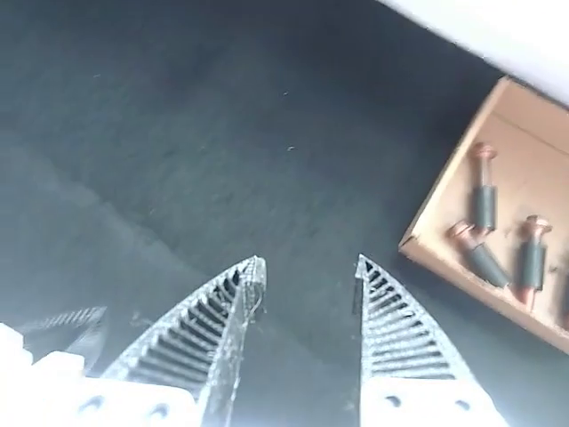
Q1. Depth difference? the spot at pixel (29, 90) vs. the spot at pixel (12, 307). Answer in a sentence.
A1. The spot at pixel (29, 90) is 0.059 metres farther back.

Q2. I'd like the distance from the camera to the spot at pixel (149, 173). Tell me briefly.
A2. 0.343 metres.

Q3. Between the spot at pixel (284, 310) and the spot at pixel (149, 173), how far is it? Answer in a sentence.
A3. That's roughly 0.161 metres.

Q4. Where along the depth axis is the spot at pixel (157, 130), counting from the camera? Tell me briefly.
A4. 0.356 metres or so.

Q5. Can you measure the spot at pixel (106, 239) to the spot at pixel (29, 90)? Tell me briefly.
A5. Estimated: 0.165 metres.

